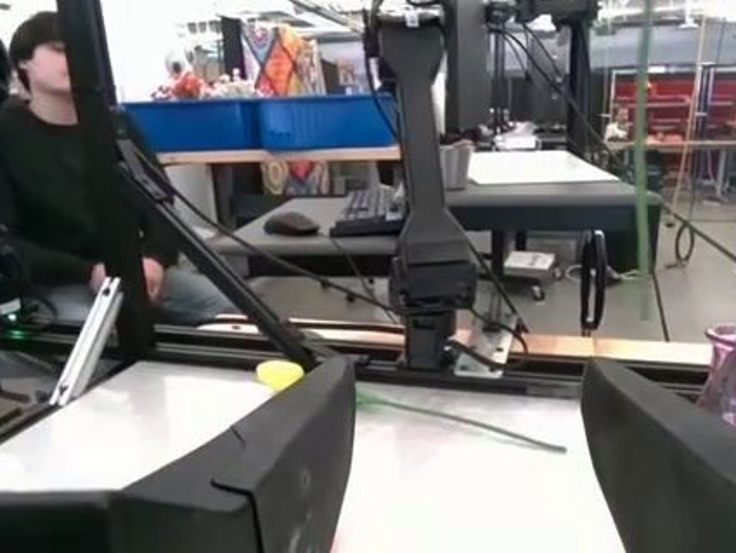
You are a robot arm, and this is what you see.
Work out how far the person at (51, 167) is from the camera's viewpoint. Reply in plain English.
Answer:
144.1 cm.
Pixel (407, 238) vs pixel (563, 312): is the first one farther from the camera? Answer yes or no.
Answer:
No
I need to know which is nearer the camera, pixel (510, 550) or pixel (208, 524). Reply in plain English.
Answer:
That would be pixel (208, 524).
What's the depth of pixel (277, 477) in this frame? Reply in plain English.
Answer:
Close to 6.4 cm.
From this vantage point, how far off is pixel (702, 285)? Reply in plain English.
Answer:
Looks like 338.2 cm.
Distance from pixel (208, 524) to the person at (51, 167)? Reply in plain English.
Answer:
The distance is about 160.9 cm.
